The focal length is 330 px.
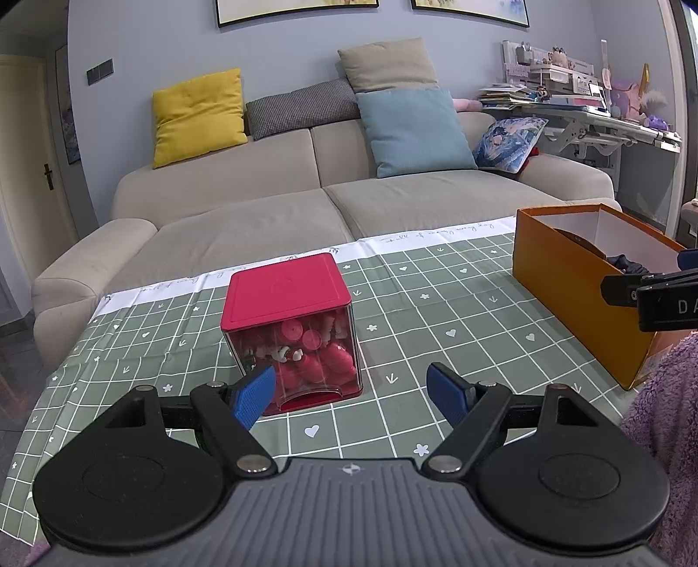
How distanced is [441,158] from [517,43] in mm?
1138

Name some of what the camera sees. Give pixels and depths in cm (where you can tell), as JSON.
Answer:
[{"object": "purple fuzzy sleeve", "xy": [663, 415]}, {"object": "red cube container", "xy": [290, 323], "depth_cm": 28.5}]

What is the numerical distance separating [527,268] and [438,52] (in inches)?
60.21

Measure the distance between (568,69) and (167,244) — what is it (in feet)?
7.190

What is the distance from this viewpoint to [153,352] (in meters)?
0.443

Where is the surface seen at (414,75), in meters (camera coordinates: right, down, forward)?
(0.314, -1.029, 1.288)

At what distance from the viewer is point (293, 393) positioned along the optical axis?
1.043ft

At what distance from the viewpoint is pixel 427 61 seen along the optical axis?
1.282m

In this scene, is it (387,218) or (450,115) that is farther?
(450,115)

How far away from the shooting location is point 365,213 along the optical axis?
870 millimetres

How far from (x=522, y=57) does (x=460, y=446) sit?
209.9 centimetres

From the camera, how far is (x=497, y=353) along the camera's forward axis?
35.4cm

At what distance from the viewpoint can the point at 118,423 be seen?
6.7 centimetres

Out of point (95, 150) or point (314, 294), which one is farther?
point (95, 150)

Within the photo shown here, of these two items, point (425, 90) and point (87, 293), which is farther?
point (425, 90)

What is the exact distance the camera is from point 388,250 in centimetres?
64.8

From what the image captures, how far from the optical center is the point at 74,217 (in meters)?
2.180

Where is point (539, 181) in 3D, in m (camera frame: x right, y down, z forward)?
(0.715, -0.409, 1.021)
